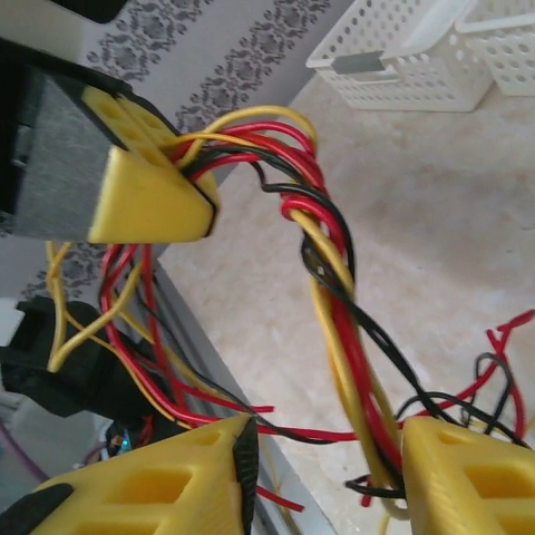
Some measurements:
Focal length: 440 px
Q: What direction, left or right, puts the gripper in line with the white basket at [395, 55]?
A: right
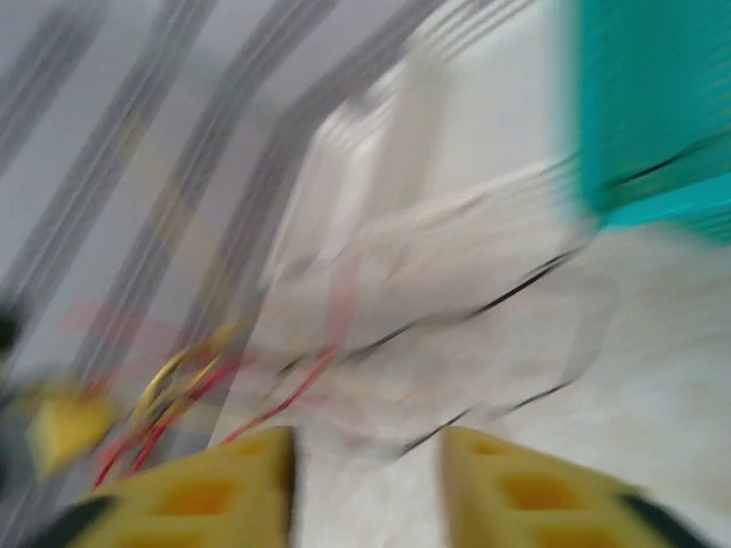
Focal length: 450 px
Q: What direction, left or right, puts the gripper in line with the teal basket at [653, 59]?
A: right
